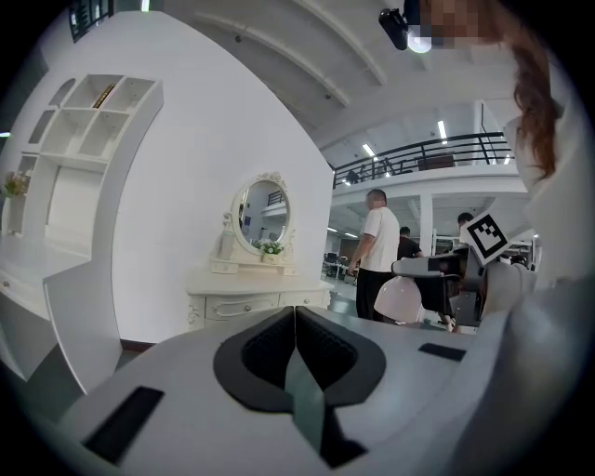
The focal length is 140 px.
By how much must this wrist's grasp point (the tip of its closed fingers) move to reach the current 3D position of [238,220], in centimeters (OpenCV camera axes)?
(-41.6, -17.8, 84.4)

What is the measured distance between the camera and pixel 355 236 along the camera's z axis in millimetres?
5236

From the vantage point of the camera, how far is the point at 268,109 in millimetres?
1030

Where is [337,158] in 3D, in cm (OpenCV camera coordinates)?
(151.4, -287.3, 453.3)

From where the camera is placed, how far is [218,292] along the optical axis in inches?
21.33

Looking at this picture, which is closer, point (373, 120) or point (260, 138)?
point (260, 138)

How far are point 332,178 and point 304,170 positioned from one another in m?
0.49

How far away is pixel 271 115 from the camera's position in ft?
3.46

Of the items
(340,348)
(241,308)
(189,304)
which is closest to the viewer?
(340,348)

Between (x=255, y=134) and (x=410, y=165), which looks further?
(x=410, y=165)

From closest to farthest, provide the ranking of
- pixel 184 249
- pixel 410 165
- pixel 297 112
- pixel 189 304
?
pixel 189 304 < pixel 184 249 < pixel 410 165 < pixel 297 112

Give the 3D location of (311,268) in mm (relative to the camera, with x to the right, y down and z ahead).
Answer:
(169, 316, 1449)

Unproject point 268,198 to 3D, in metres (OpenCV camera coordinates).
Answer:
(-0.228, -0.330, 1.124)

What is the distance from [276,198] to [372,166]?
324.3 centimetres

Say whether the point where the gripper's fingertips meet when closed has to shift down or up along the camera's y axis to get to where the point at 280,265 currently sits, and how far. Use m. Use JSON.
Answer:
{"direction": "down", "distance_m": 0.155}

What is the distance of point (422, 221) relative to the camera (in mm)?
1987

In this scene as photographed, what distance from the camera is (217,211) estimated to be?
2.902ft

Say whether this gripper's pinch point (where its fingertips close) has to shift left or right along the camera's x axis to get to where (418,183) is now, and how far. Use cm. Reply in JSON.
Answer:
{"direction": "right", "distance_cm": 230.1}

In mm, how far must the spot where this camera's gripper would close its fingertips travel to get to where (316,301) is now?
931

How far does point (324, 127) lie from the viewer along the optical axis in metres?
3.85

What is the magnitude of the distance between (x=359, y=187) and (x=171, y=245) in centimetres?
333.9

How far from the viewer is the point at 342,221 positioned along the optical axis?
4933 mm

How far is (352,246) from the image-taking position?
536.1cm

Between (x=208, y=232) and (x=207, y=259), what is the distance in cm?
18.4

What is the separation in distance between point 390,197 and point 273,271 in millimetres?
2711

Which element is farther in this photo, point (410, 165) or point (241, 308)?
point (410, 165)

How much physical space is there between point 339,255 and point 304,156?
4869mm
